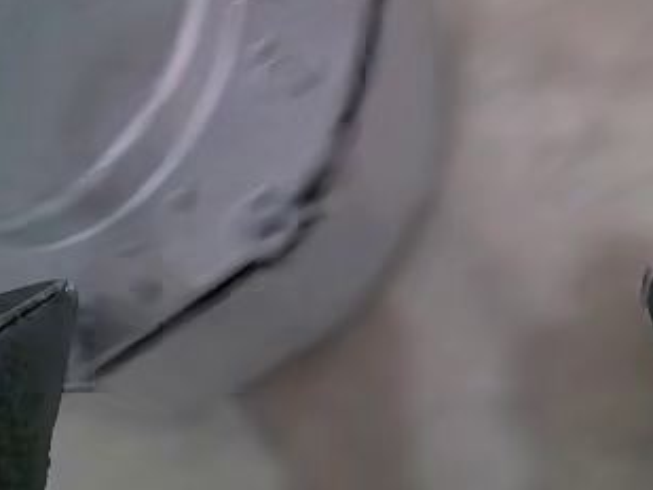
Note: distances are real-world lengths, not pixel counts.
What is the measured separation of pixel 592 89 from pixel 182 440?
8.4 cm

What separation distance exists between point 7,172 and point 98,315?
0.030m

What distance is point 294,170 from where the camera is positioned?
104 millimetres

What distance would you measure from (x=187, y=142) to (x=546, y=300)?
0.177 ft

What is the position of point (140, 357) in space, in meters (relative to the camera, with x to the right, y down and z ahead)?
(-0.025, 0.015, 0.111)

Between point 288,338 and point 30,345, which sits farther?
point 288,338

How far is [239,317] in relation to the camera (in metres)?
0.111

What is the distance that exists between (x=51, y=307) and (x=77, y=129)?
0.037 m

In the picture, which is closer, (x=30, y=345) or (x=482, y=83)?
(x=30, y=345)

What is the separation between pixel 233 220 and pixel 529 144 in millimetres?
48

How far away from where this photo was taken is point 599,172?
12.0 cm

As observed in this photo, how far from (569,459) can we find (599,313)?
0.020 meters

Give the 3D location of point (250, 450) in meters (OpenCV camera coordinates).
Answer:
(-0.012, 0.032, 0.131)

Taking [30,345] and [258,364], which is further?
[258,364]

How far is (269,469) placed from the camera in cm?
12.9

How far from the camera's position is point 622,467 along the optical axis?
0.347ft

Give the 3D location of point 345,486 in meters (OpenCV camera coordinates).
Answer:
(0.003, 0.035, 0.123)

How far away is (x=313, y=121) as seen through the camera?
10.5 centimetres

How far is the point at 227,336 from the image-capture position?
0.373 feet

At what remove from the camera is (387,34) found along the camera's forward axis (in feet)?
0.367

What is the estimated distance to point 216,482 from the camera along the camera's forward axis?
0.132 m
